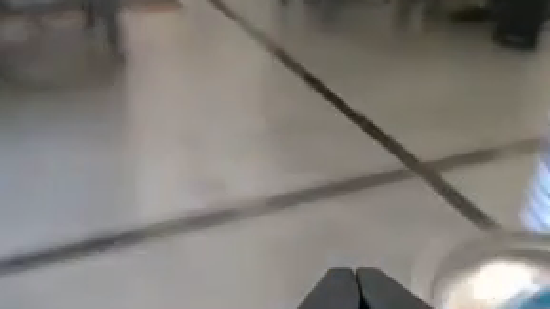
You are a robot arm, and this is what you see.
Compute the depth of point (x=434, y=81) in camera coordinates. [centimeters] Looks like 293.6 cm.
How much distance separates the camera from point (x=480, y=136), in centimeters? About 245.8 cm from the camera.
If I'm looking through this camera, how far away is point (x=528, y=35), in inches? I'd say 132.4 in.
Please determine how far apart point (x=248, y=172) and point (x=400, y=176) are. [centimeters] Close to 53.5 cm.
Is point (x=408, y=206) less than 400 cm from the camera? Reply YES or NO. YES.
